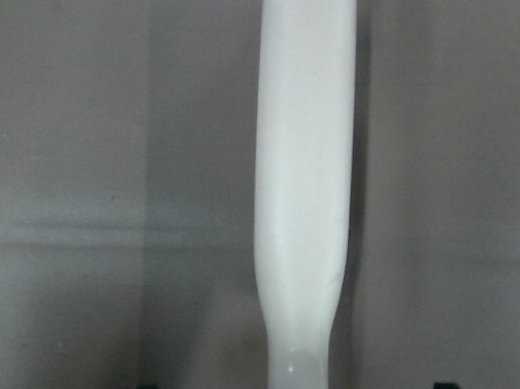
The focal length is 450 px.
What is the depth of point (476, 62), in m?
0.240
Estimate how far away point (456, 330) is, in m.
0.236
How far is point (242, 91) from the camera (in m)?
0.234
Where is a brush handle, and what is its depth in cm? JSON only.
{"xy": [305, 94], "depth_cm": 17.7}
